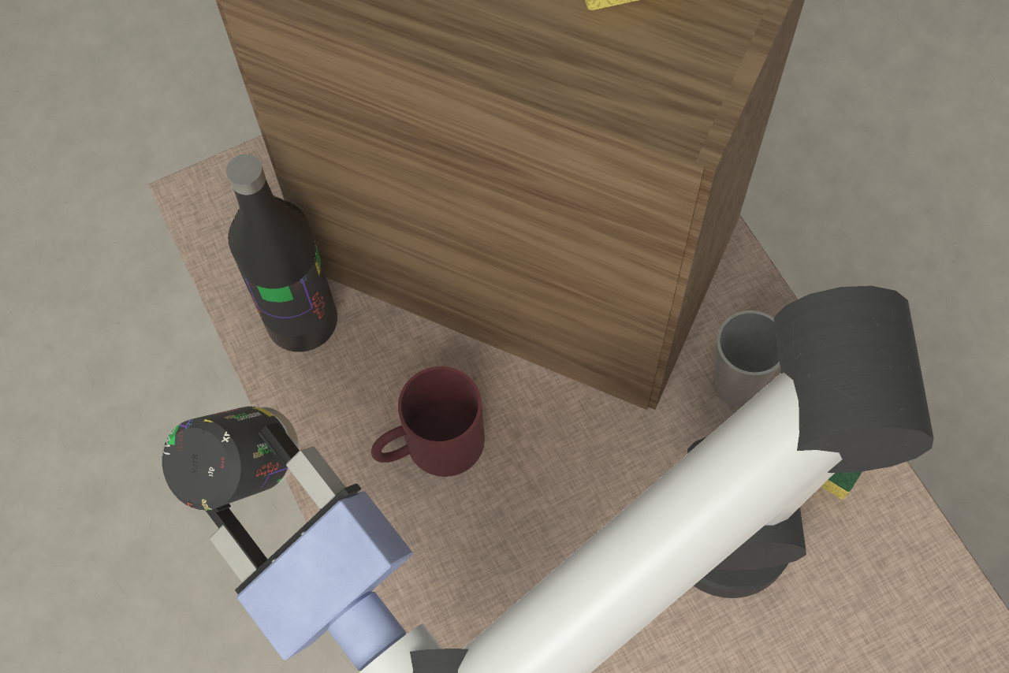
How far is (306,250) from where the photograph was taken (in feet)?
3.90

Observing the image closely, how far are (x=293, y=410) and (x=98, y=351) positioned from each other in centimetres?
102.1

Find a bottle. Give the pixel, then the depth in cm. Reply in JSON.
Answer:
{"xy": [279, 261], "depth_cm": 117.3}

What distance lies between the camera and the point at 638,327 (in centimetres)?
115.4

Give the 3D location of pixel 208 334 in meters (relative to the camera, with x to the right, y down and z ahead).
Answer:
(-0.510, -0.003, 2.230)

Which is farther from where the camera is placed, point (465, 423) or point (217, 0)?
point (465, 423)

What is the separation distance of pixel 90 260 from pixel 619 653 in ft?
4.70

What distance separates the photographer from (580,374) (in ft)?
4.30

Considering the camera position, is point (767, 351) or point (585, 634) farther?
point (767, 351)

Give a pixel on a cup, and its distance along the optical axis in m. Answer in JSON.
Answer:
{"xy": [746, 352], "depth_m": 1.306}

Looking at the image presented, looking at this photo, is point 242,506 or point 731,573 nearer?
point 731,573

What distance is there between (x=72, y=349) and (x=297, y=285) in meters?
1.15

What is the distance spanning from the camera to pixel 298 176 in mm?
1189

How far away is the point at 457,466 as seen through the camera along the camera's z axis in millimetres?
1268

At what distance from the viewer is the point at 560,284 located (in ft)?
3.76

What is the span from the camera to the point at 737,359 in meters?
1.32

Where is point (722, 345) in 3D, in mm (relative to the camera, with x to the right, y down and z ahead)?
(214, 9, 1272)

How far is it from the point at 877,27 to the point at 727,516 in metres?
1.83

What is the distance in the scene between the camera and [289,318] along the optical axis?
1273 millimetres
